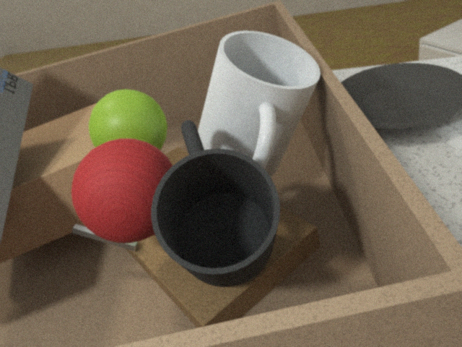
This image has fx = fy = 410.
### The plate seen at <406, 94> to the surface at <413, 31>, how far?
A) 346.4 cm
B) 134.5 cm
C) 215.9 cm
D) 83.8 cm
C)

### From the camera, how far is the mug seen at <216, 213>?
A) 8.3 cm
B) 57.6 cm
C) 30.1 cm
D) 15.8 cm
C)

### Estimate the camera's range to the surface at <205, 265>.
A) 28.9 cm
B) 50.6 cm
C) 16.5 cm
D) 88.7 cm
A)

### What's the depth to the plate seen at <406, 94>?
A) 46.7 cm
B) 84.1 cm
A)

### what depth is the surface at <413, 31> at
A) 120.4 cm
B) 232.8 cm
B)

